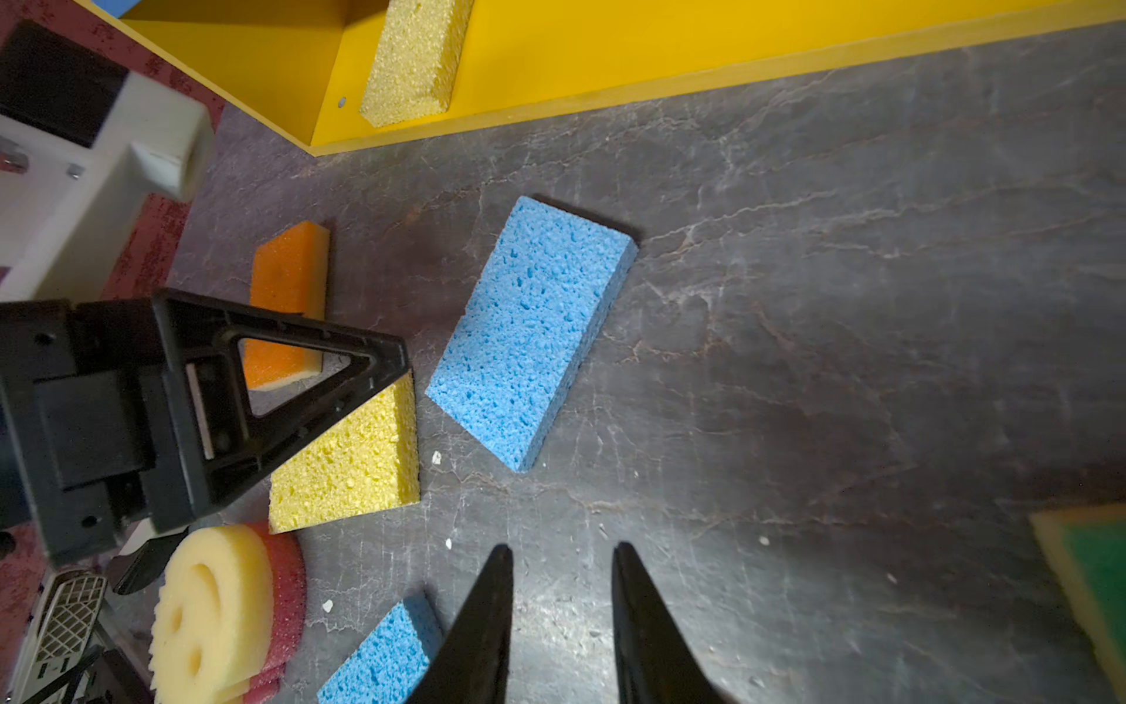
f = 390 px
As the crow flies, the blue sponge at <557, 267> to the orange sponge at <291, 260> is 0.233 m.
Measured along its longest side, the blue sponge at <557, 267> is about 0.119 m.
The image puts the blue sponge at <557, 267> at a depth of 0.204 m.
